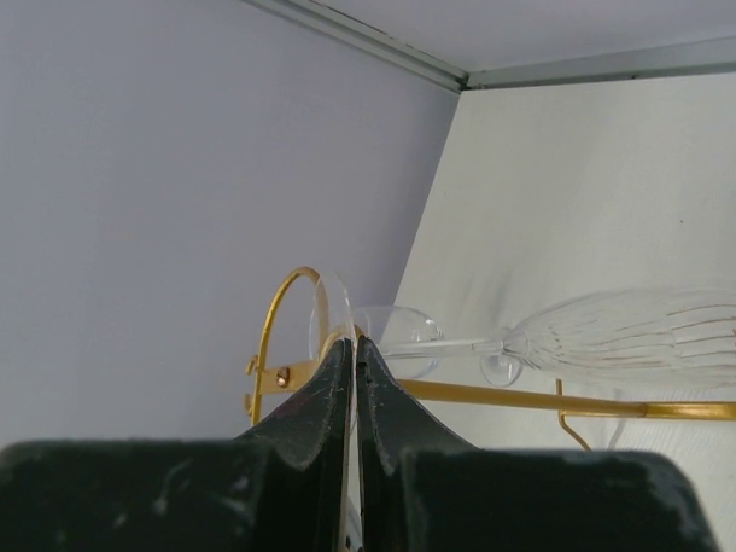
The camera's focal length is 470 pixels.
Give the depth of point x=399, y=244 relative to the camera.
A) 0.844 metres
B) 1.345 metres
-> A) 0.844 metres
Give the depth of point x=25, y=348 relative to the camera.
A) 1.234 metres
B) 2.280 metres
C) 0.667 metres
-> C) 0.667 metres
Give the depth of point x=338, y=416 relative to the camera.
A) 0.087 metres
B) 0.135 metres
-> A) 0.087 metres
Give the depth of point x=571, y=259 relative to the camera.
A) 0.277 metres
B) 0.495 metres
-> B) 0.495 metres
